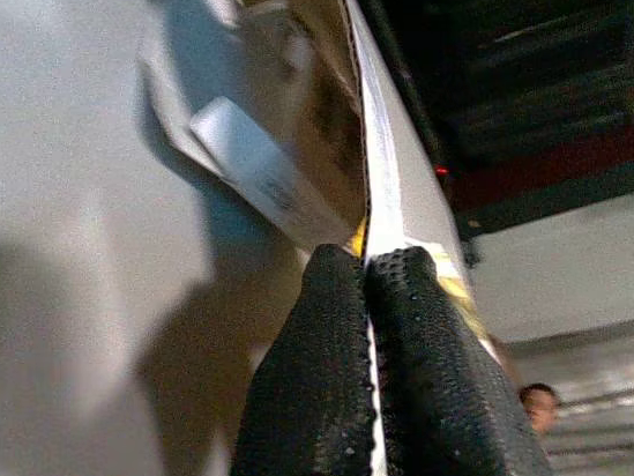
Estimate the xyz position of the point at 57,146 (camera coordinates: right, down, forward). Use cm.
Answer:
(-5.1, -1.8, 9.3)

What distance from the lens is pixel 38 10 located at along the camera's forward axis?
100mm

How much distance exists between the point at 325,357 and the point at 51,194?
6.2 centimetres

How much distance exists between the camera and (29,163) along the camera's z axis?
0.086 metres

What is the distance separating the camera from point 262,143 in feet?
0.481

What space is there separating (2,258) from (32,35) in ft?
0.160

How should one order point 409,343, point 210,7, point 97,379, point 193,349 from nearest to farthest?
point 409,343, point 97,379, point 193,349, point 210,7

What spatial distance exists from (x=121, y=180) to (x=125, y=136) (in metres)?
0.012

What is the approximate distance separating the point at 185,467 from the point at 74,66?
89 millimetres

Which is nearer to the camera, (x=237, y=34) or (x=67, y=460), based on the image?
(x=67, y=460)

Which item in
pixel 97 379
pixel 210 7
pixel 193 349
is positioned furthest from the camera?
pixel 210 7

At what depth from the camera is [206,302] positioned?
12.0 centimetres

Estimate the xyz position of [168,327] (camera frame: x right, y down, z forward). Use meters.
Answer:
(-0.033, 0.020, 0.106)

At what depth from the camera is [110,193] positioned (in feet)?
0.336

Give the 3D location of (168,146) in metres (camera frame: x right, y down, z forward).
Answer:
(-0.039, -0.024, 0.125)

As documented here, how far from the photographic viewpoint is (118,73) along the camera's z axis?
0.115 m

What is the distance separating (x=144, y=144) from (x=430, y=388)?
0.299 feet

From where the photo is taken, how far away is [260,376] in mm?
67

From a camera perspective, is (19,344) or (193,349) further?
(193,349)

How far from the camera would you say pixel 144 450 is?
0.090 meters

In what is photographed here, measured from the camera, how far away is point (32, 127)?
0.294 feet
